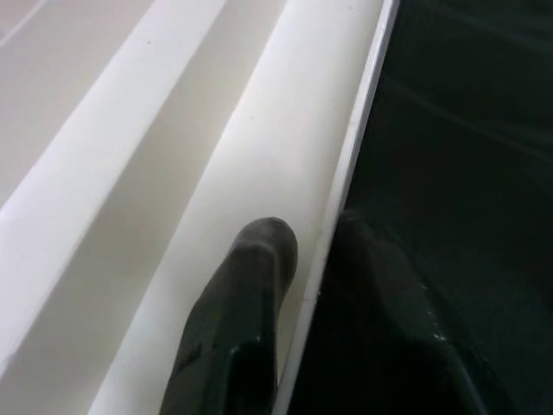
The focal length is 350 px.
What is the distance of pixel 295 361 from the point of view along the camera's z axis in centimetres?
7.1

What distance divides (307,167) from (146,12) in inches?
4.89

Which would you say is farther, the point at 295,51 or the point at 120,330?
the point at 295,51

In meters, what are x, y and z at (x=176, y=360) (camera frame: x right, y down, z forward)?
(-0.019, 0.028, 0.064)

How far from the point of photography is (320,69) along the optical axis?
0.165 metres

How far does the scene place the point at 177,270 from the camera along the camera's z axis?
129mm

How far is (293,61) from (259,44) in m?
0.023

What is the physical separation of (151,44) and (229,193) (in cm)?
9.1

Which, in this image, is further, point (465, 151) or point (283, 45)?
point (283, 45)

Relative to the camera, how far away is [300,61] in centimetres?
17.0

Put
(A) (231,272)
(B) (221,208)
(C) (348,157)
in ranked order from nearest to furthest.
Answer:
(A) (231,272)
(C) (348,157)
(B) (221,208)

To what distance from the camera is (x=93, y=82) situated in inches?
6.89

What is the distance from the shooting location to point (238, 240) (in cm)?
8.0

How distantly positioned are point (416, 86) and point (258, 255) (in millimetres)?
116

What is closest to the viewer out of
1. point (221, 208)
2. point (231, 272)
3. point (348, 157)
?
point (231, 272)

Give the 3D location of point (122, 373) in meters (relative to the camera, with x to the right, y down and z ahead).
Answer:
(-0.052, 0.055, 0.116)

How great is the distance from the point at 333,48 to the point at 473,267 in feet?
0.382

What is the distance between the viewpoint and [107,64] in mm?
177

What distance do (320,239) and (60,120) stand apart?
15.1 cm

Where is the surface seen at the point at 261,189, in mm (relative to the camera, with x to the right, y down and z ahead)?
(-8, -7, 143)

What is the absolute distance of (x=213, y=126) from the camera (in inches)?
6.27

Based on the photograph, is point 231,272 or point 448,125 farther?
point 448,125

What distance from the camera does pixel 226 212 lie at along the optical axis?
0.140m
